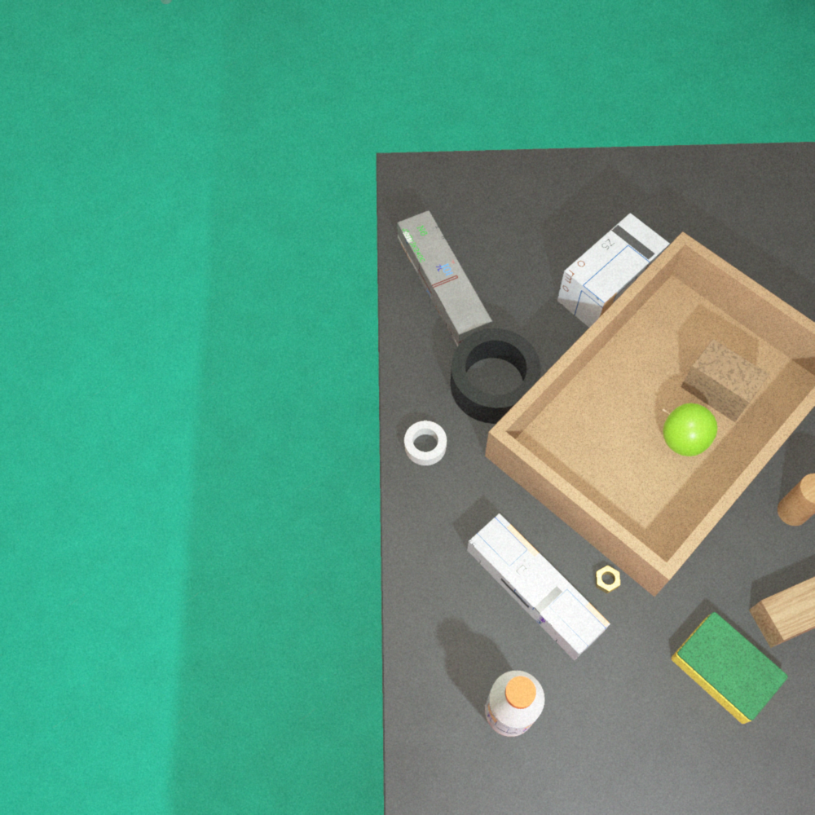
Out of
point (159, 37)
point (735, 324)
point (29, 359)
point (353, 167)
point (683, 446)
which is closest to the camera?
point (683, 446)

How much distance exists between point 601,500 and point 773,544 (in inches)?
8.13

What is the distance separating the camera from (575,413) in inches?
48.66

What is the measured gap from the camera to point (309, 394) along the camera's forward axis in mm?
1982

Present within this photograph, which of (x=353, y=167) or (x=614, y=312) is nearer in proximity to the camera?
(x=614, y=312)

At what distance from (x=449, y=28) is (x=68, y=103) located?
92.4cm

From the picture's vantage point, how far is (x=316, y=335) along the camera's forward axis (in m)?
2.039

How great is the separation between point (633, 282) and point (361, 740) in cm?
93.5

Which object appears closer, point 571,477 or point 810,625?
point 810,625

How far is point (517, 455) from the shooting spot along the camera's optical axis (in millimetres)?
1136

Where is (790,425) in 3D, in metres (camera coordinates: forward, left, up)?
(1.148, -0.447, -0.020)

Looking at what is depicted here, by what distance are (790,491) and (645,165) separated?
0.519 metres

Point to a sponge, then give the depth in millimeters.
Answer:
(729, 668), 1072 millimeters

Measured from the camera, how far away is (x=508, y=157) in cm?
140.9

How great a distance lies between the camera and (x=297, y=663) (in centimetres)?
175.8

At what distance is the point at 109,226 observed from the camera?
216.0cm

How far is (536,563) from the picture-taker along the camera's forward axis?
1.118 metres

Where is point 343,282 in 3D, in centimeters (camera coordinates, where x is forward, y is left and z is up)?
(209.2, 13.6, 26.6)
